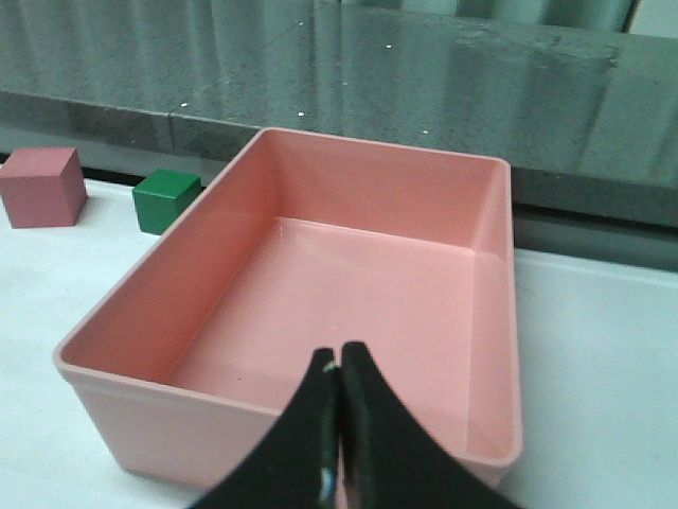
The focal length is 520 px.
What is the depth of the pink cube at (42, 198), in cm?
54.7
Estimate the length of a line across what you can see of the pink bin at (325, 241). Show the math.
Physical span ≈ 24.8 cm
Edges: (95, 308), (514, 306)
Span in pixels = √((514 − 95)² + (308 − 306)²) = 419 px
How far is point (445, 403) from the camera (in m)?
0.375
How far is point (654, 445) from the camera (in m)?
0.359
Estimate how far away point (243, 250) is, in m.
0.489
